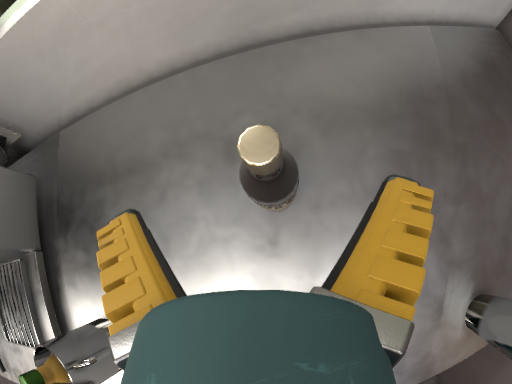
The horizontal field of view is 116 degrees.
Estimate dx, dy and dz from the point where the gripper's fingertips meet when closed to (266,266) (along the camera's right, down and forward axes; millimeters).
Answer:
(13, 92, 228)

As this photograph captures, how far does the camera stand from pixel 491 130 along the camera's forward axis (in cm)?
32.4

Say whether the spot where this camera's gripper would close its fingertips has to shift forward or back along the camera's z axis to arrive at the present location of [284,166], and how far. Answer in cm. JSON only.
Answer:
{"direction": "forward", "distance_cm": 9.0}

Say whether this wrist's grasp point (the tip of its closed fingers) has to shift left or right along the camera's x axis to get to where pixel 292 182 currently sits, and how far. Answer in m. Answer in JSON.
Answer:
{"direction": "right", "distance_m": 0.031}

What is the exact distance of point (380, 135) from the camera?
0.35 metres

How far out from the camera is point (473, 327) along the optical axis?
10.16 inches

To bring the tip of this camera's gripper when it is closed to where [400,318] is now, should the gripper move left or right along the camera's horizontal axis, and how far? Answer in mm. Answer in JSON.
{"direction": "right", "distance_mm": 31}

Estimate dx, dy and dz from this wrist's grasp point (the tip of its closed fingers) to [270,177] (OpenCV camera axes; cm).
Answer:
(0.9, -2.4, 8.0)

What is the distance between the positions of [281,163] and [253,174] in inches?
0.94

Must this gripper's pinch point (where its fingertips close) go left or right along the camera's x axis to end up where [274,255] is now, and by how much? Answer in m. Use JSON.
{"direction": "right", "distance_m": 0.024}

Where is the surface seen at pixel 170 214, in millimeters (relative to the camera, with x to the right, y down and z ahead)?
(-132, 35, 375)

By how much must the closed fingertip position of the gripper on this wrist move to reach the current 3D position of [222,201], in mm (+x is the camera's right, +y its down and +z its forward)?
(-51, 1, 250)

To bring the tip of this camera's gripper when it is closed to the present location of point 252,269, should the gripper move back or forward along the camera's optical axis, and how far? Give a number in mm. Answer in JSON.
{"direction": "forward", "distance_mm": 230}

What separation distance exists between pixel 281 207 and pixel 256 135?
0.479ft

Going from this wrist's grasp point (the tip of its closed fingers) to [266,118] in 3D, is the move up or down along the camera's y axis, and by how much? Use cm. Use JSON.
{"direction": "up", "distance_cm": 12.6}

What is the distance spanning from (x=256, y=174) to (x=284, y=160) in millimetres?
32

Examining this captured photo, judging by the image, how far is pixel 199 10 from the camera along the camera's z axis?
0.30m

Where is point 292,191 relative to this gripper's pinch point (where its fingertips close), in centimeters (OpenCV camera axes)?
(3.2, -1.3, 11.7)

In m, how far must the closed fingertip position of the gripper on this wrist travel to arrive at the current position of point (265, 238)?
0.24

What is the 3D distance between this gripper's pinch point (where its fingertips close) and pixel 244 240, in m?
0.24
